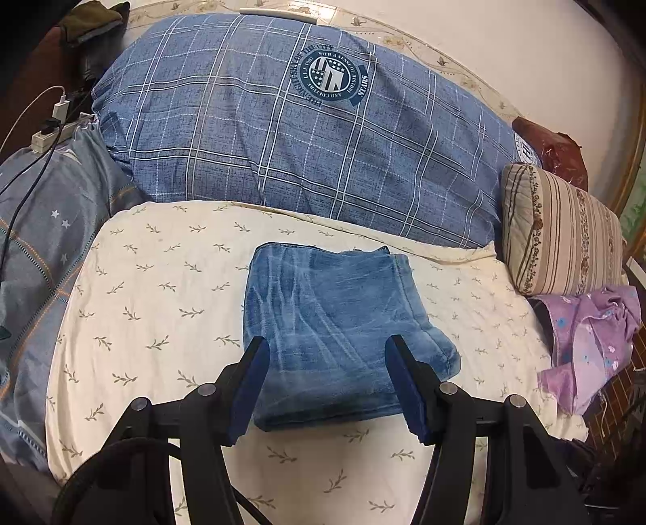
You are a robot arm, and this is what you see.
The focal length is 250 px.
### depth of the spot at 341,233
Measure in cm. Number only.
44.3

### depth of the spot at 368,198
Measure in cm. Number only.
46.9

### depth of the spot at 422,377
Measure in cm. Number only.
8.4

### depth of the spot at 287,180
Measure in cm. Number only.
42.9

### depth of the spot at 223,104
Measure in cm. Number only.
35.2

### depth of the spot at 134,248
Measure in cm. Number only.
27.1

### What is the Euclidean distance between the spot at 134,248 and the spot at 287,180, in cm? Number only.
28.9

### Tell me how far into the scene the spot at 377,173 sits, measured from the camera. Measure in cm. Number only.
45.6

